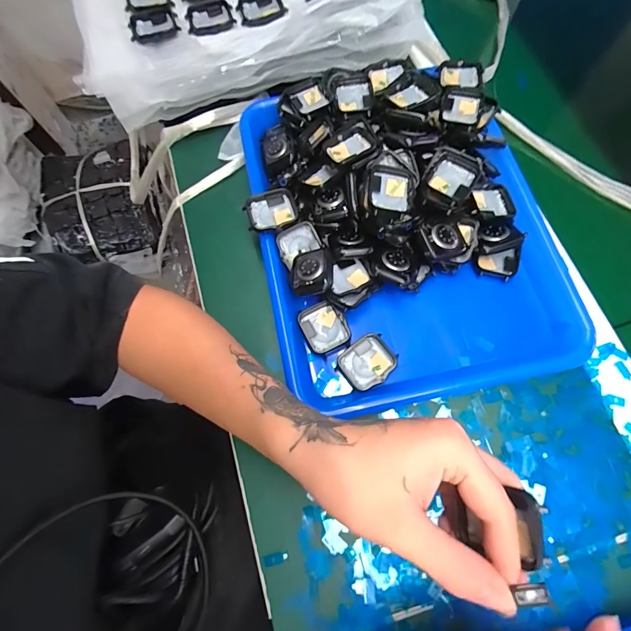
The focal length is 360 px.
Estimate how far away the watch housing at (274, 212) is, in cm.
33.3
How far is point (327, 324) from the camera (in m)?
0.32
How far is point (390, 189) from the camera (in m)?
0.30
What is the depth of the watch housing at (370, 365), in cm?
31.1
